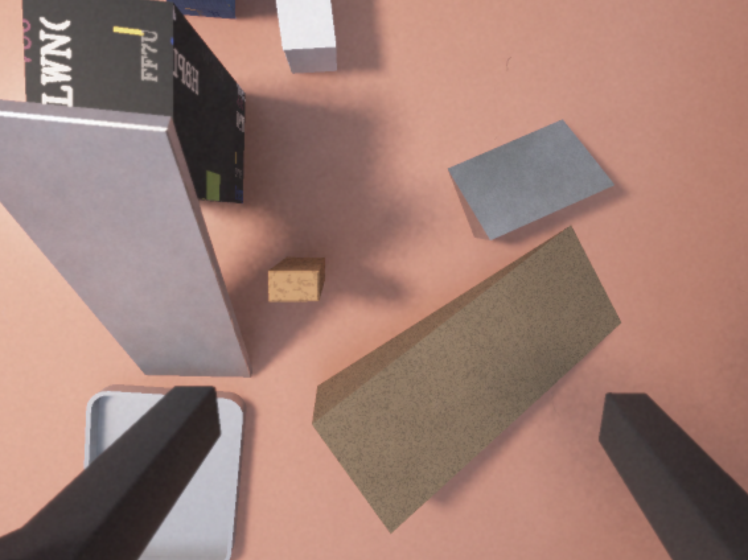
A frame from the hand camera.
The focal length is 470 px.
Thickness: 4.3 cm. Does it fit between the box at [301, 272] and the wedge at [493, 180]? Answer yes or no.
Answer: yes
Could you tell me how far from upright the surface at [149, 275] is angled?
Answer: approximately 41°
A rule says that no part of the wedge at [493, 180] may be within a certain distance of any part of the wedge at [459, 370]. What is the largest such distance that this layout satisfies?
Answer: approximately 1.7 cm
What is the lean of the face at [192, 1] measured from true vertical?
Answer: approximately 0°
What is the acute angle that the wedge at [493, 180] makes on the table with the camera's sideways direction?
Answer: approximately 24°
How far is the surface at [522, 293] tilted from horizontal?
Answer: approximately 16°
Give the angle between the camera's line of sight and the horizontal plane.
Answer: approximately 81°
